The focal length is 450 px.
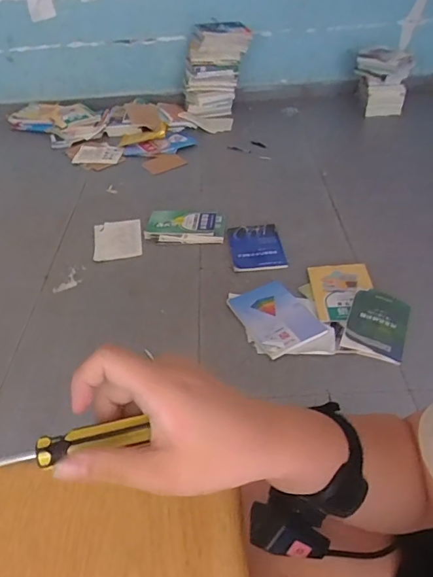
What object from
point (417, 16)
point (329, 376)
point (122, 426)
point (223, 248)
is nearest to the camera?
point (122, 426)

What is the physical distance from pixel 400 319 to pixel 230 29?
156.0cm

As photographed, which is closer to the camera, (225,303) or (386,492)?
(386,492)

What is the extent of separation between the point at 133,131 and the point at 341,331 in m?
1.581

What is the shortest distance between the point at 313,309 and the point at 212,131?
1.275 m

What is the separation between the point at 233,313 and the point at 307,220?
51.7 cm

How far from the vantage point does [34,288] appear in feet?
5.072

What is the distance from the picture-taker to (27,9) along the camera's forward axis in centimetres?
229.4

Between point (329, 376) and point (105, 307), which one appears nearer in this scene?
point (329, 376)

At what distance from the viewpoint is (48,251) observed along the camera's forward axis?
5.323ft

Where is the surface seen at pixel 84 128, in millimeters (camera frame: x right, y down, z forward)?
(-690, -833, 2348)

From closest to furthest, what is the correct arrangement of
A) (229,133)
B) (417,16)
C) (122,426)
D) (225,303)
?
(122,426) → (225,303) → (417,16) → (229,133)

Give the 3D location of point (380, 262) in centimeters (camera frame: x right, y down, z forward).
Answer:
(55.2, -8.9, 151.7)

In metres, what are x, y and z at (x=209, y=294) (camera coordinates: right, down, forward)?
(-0.023, 0.018, 1.495)

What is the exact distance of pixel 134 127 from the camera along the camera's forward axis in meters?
2.322

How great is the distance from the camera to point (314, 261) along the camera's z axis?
1.538m

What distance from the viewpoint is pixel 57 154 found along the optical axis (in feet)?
7.363

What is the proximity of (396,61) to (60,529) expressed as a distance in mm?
2199

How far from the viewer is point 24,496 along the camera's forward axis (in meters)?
0.351

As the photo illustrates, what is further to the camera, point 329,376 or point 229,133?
point 229,133

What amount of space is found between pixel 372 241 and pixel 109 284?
932 mm

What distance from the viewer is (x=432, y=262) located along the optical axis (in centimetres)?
153.0

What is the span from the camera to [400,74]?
6.464 feet
